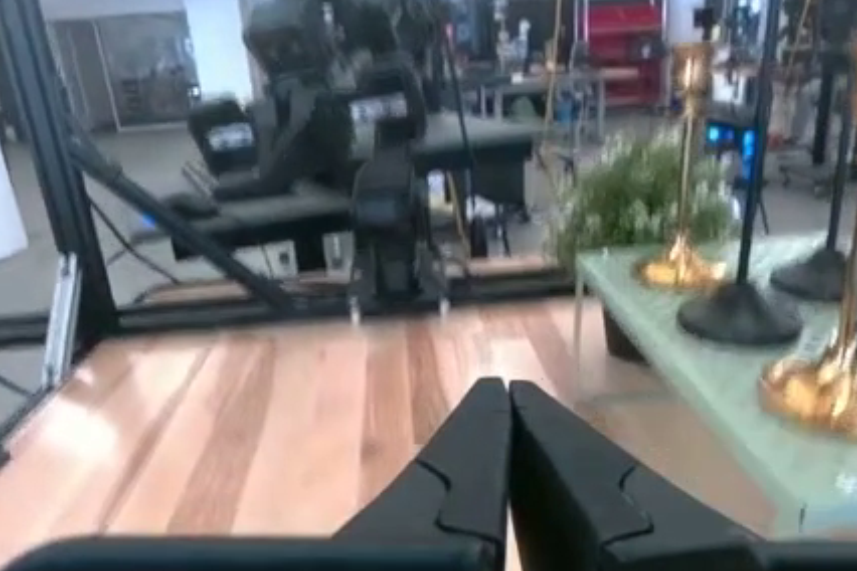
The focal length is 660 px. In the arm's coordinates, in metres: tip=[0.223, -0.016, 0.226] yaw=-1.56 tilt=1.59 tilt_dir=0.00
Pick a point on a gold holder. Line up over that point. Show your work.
Gold holder: at (837, 383)
Spot straight below the gripper: below the picture
Error right in the picture ≈ 0.160 m
Error up in the picture ≈ 0.161 m
Picture right, in the arm's axes = (cos(yaw), sin(yaw)) = (cos(-1.56), sin(-1.56)) = (0.011, -1.000)
Picture up, in the arm's axes = (-sin(yaw), cos(yaw)) = (1.000, 0.011)
Move = error right × picture right + error up × picture up = 0.160 × (0.011, -1.000) + 0.161 × (1.000, 0.011) = (0.163, -0.158) m
Goal = tip + move = (0.223, -0.016) + (0.163, -0.158) = (0.386, -0.174) m
Length of the move = √(0.163² + (-0.158)²) = 0.227 m
Lined up before moving (within 0.02 m)? 0.227 ≥ 0.02, so no
